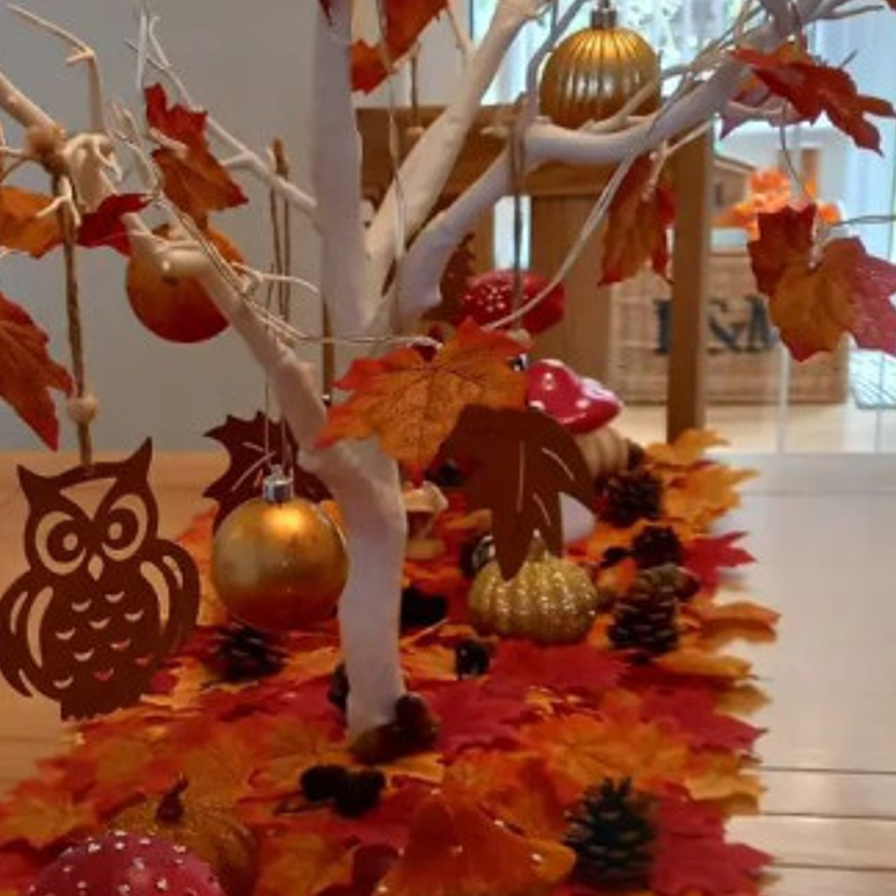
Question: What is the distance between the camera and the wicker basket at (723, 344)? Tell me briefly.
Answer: About 124.8 in.

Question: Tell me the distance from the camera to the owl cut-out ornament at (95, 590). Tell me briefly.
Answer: Somewhere near 40.0 in.

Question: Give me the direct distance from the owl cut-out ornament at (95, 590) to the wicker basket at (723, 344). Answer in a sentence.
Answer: My estimate is 89.4 in.

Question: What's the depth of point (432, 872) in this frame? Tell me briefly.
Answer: Roughly 36.8 in.

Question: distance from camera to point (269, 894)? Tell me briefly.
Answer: Depth: 40.3 in.

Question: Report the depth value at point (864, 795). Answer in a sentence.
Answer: That's 44.0 in.

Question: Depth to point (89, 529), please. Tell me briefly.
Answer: Somewhere near 39.7 in.

